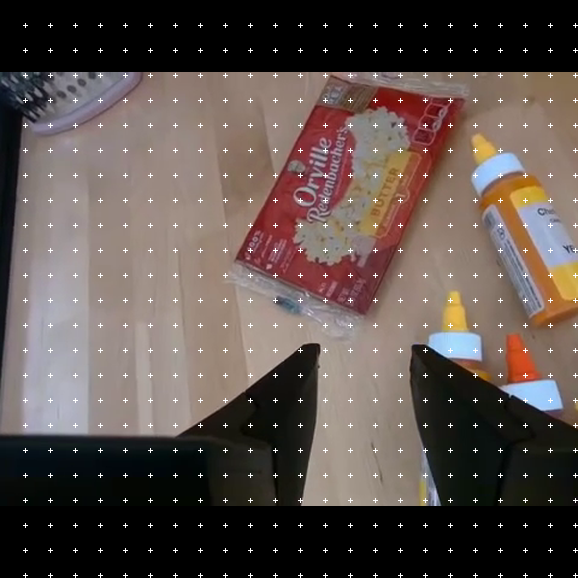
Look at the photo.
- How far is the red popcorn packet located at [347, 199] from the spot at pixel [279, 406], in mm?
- Around 214 mm.
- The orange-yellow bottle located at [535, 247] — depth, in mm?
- Around 185 mm.
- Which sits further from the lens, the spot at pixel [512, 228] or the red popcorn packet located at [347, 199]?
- That would be the red popcorn packet located at [347, 199].
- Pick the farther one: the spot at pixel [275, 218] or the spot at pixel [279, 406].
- The spot at pixel [275, 218].
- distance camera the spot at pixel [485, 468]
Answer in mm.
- The depth is 62 mm.
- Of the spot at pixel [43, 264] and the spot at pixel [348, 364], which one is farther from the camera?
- The spot at pixel [43, 264] is farther.
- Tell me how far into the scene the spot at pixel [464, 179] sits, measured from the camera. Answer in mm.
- That's 245 mm.
